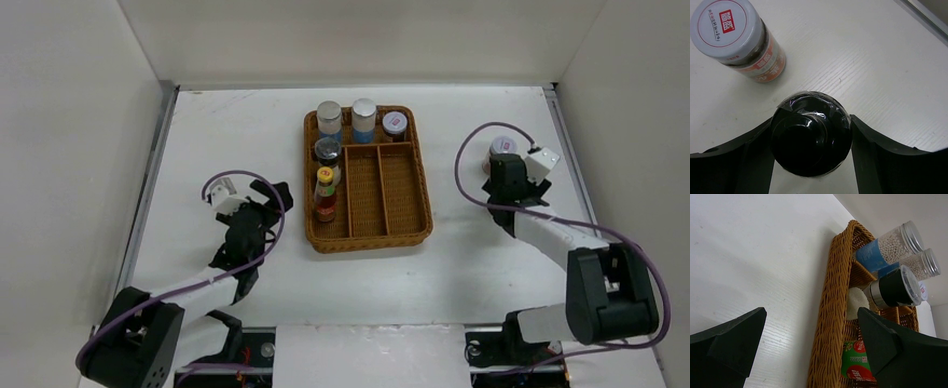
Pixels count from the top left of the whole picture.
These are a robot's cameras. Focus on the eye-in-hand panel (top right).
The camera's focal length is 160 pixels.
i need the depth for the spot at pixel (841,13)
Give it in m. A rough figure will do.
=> 0.24 metres
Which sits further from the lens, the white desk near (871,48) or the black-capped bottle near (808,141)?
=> the white desk
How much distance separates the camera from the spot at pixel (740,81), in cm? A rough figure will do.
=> 23 centimetres
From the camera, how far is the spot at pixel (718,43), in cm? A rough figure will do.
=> 13 centimetres
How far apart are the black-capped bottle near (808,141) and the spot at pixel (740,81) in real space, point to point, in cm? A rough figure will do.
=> 18 centimetres
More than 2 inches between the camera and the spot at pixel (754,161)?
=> yes
